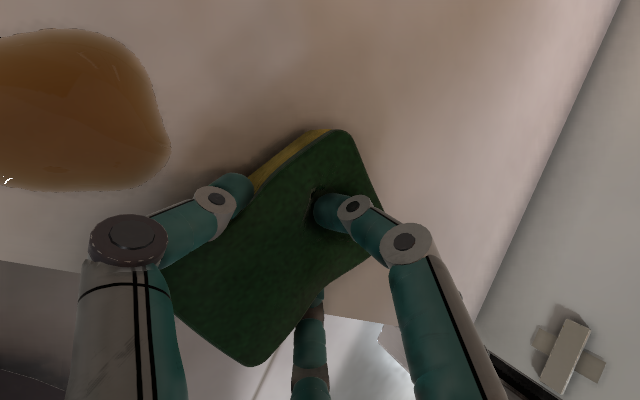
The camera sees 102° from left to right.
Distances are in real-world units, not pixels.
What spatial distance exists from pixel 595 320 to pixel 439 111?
225 mm

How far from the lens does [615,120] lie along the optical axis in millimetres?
259

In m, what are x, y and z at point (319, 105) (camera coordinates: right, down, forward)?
(0.000, -0.049, 0.134)

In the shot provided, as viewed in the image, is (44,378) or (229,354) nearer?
(229,354)

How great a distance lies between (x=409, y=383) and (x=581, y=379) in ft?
1.517

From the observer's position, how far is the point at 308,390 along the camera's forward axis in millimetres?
97

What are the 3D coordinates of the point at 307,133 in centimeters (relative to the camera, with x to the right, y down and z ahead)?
(-0.6, -3.2, 12.6)

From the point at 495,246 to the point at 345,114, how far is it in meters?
0.232

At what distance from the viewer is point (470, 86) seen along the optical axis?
0.633 ft

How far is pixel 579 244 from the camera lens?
24.5 cm

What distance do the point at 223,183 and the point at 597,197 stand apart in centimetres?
33.5

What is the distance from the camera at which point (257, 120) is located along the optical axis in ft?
0.395

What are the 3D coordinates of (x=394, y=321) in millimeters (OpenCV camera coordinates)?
(60, 98, 210)

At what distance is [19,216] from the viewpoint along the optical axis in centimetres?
8.8

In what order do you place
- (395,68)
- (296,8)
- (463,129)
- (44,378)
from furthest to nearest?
(44,378) → (463,129) → (395,68) → (296,8)

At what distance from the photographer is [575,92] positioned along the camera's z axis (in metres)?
0.287

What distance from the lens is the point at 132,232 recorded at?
0.061 m

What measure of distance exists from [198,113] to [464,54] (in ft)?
0.591

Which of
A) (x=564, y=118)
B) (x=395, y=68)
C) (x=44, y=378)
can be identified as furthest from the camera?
(x=564, y=118)

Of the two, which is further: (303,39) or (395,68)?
(395,68)

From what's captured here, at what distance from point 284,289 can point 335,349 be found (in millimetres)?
397

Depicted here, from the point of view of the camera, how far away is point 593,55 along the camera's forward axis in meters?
0.289
